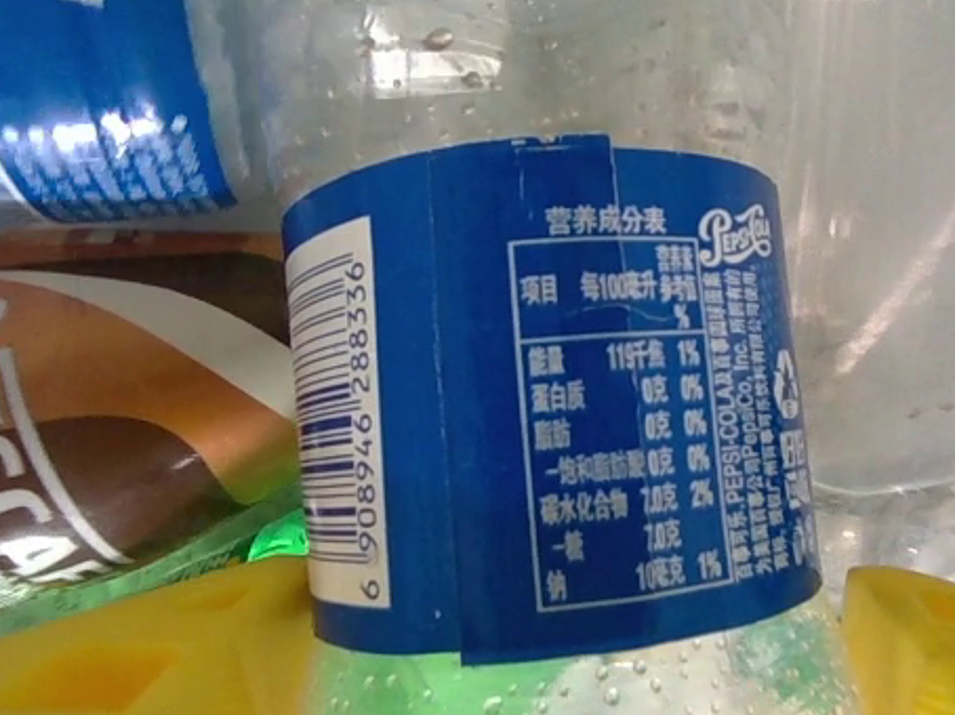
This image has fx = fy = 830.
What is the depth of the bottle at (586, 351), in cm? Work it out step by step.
True size ≈ 5.0 cm
Opposite edges: (297, 364), (789, 343)
Size in the image = √((789 − 297)² + (364 − 343)²) = 492 px
Depth = focal length × true size / size in the image = 830 × 5.0 / 492 = 8.4 cm
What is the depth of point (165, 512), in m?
0.12
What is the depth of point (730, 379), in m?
0.08
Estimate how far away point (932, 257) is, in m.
0.17
